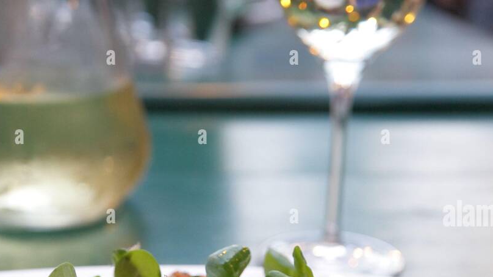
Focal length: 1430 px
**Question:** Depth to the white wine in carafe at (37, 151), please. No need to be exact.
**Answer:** 0.70m

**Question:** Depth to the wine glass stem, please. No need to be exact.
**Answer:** 0.73m

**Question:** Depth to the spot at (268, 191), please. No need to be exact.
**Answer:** 0.86m

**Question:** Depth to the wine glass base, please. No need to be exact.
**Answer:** 0.73m

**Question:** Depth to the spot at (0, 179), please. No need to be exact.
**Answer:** 0.70m

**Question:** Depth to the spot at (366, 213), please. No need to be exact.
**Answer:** 0.82m

